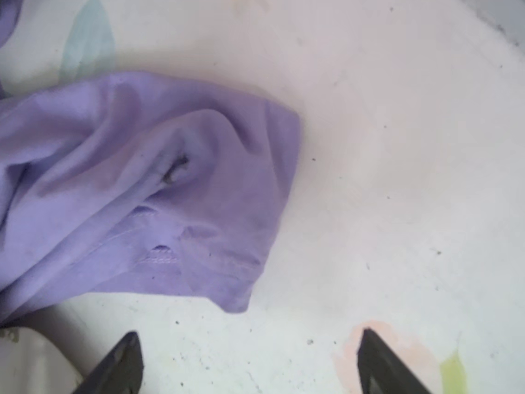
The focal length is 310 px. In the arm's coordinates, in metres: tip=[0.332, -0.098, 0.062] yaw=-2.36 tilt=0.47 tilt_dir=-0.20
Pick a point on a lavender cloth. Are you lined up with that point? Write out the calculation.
Lavender cloth: pixel (111, 184)
Going straight down, the gripper lands at: (276, 278)
Offset right in the image ≈ -0.057 m
Offset up in the image ≈ 0.044 m
Image right, in the arm's axes = (cos(yaw), sin(yaw)) = (cos(-2.36), sin(-2.36)) = (-0.710, -0.704)
Image up, in the arm's axes = (-sin(yaw), cos(yaw)) = (0.704, -0.710)
Move = offset right · image right + offset up · image up = -0.057 · (-0.710, -0.704) + 0.044 · (0.704, -0.710) = (0.071, 0.009) m
New position = tip + move = (0.332, -0.098) + (0.071, 0.009) = (0.403, -0.089) m
Length of the move = √(0.071² + 0.009²) = 0.072 m
Lined up (within 0.02 m)? 0.072 ≥ 0.02, so no
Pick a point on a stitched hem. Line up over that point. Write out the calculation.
Stitched hem: pixel (160, 256)
Going straight down, the gripper lands at: (276, 278)
Offset right in the image ≈ -0.058 m
Offset up in the image ≈ 0.005 m
Image right, in the arm's axes = (cos(yaw), sin(yaw)) = (cos(-2.36), sin(-2.36)) = (-0.710, -0.704)
Image up, in the arm's axes = (-sin(yaw), cos(yaw)) = (0.704, -0.710)
Move = offset right · image right + offset up · image up = -0.058 · (-0.710, -0.704) + 0.005 · (0.704, -0.710) = (0.045, 0.037) m
New position = tip + move = (0.332, -0.098) + (0.045, 0.037) = (0.377, -0.061) m
Length of the move = √(0.045² + 0.037²) = 0.058 m
Lined up to begin with (within 0.02 m)? 0.058 ≥ 0.02, so no
